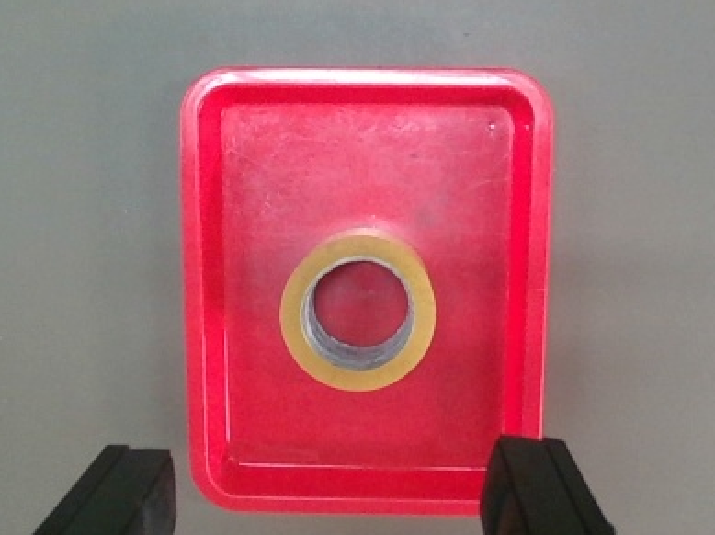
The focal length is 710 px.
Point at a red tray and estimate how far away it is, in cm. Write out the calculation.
Pixel: (357, 392)
Edges: (362, 511), (367, 70)
Size in the image = √((367 − 362)² + (511 − 70)²) = 441 px
Actual size ≈ 33.0 cm
Depth = focal length × actual size / size in the image = 710 × 33.0 / 441 = 53.1 cm
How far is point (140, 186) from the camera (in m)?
0.543
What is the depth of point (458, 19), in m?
0.520
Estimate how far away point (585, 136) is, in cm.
52.8
